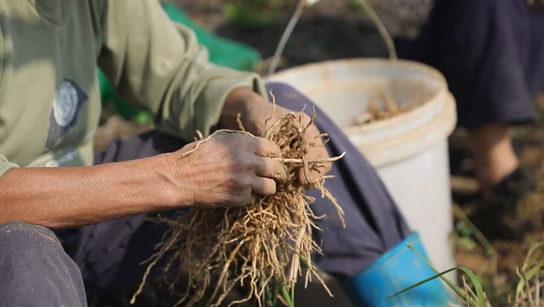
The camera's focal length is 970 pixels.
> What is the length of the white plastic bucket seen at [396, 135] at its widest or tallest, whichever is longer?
approx. 0.38m
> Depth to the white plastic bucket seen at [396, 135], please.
approx. 1.48m
